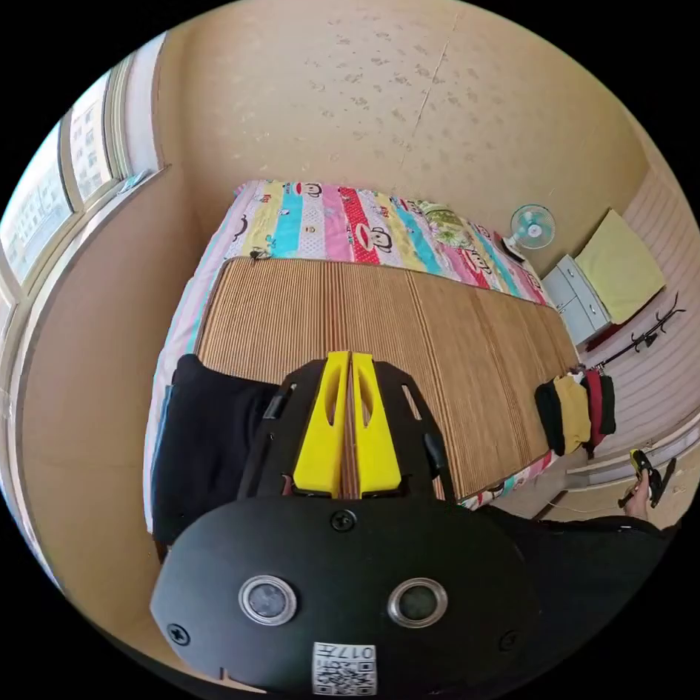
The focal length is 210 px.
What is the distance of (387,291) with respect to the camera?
31.55 inches

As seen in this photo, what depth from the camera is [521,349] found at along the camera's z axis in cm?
85.3

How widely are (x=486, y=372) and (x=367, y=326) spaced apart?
52.1 cm

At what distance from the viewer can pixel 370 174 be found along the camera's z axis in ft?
3.729

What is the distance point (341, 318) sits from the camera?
0.702 m

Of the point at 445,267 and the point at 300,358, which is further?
the point at 445,267

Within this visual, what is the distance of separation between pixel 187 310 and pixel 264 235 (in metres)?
0.484

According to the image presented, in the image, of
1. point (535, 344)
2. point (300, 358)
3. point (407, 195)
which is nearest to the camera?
point (300, 358)

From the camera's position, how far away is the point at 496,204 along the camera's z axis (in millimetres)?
1252

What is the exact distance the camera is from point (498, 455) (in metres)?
0.585

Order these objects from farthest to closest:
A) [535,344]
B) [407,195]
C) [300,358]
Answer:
[407,195] → [535,344] → [300,358]

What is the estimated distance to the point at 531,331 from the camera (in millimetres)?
938

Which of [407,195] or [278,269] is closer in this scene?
[278,269]

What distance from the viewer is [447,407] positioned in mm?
634

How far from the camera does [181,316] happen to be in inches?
22.63

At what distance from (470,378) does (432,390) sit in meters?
0.193

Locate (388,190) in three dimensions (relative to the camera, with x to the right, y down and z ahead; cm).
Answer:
(27.1, -115.9, 124.8)

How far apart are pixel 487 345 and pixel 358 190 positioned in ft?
4.212

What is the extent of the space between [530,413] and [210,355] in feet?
4.189

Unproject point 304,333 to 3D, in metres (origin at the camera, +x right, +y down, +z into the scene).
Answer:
(-0.145, -0.052, 0.646)

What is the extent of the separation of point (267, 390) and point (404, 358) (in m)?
0.446

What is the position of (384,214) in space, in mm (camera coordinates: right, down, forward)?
(201, -821, 1103)
